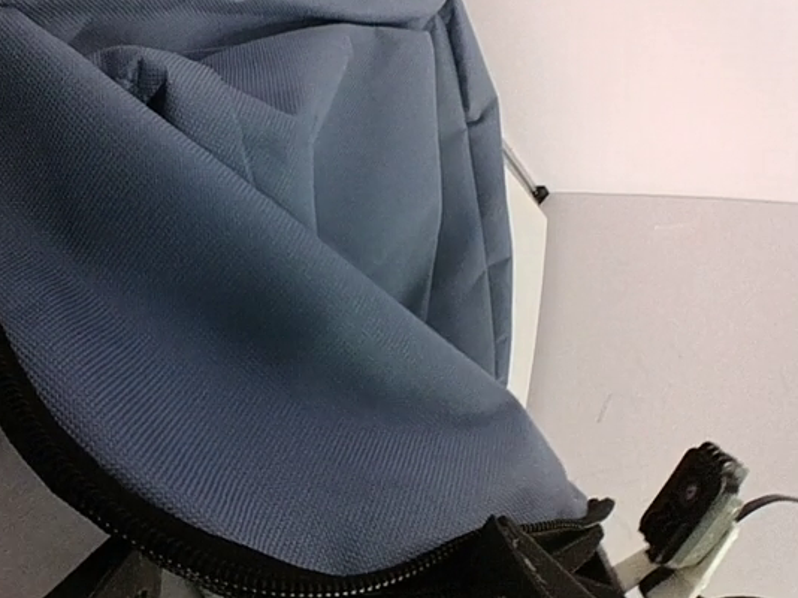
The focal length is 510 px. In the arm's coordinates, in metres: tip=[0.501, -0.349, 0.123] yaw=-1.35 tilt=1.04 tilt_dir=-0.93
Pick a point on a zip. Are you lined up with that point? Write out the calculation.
Zip: at (226, 568)
Spot straight below the gripper: (326, 541)
Error right in the image ~ -0.029 m
Error up in the image ~ 0.011 m, after correcting for the viewing angle (in raw pixels, the point is below the landing spot)
Image right, in the arm's axes = (cos(yaw), sin(yaw)) = (cos(-1.35), sin(-1.35)) = (0.219, -0.976)
Image up, in the arm's axes = (-sin(yaw), cos(yaw)) = (0.976, 0.219)
Move = error right * image right + error up * image up = -0.029 * (0.219, -0.976) + 0.011 * (0.976, 0.219) = (0.004, 0.031) m
Target = tip + move = (0.501, -0.349) + (0.004, 0.031) = (0.505, -0.318) m
Distance to move = sqrt(0.004**2 + 0.031**2) = 0.031 m
Lined up (within 0.02 m)? 0.031 >= 0.02, so no
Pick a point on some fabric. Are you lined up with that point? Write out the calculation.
Fabric: at (239, 204)
Spot straight below the gripper: (326, 541)
Error right in the image ~ 0.003 m
Error up in the image ~ 0.067 m
Image right, in the arm's axes = (cos(yaw), sin(yaw)) = (cos(-1.35), sin(-1.35)) = (0.219, -0.976)
Image up, in the arm's axes = (-sin(yaw), cos(yaw)) = (0.976, 0.219)
Move = error right * image right + error up * image up = 0.003 * (0.219, -0.976) + 0.067 * (0.976, 0.219) = (0.066, 0.012) m
Target = tip + move = (0.501, -0.349) + (0.066, 0.012) = (0.567, -0.337) m
Distance to move = sqrt(0.066**2 + 0.012**2) = 0.067 m
Lined up (within 0.02 m)? 0.067 >= 0.02, so no
